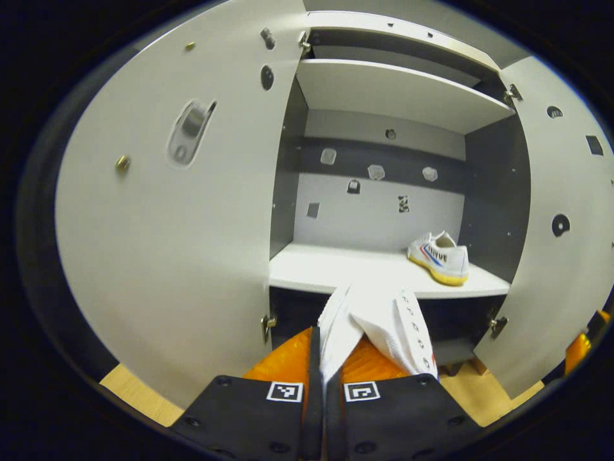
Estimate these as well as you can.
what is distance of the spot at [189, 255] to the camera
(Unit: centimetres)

12.7 centimeters

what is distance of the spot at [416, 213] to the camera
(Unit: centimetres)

51.7 centimeters

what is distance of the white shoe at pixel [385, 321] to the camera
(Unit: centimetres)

10.9 centimeters

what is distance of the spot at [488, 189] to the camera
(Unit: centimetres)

35.3 centimeters

